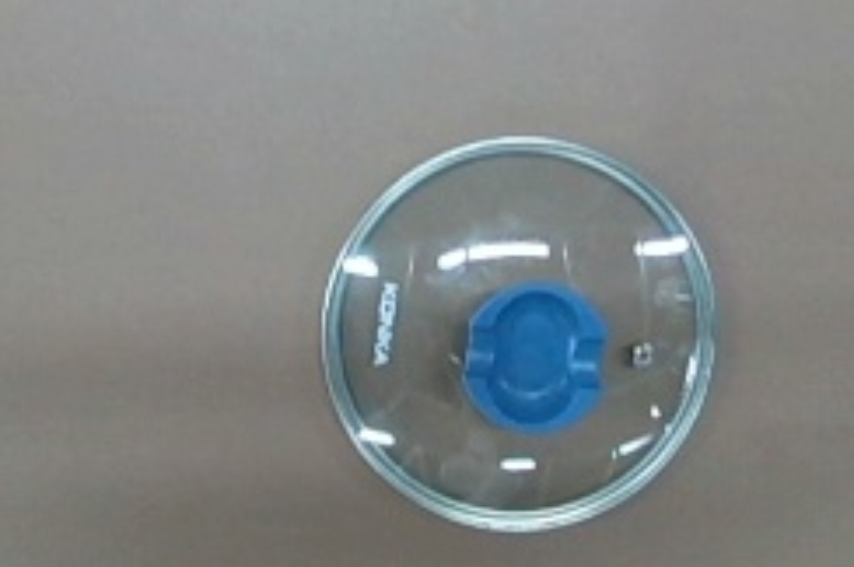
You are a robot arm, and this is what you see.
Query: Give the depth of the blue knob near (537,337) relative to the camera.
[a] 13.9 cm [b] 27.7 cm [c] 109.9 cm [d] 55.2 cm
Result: d
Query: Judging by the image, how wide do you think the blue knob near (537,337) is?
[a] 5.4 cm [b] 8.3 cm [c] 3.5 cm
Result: a
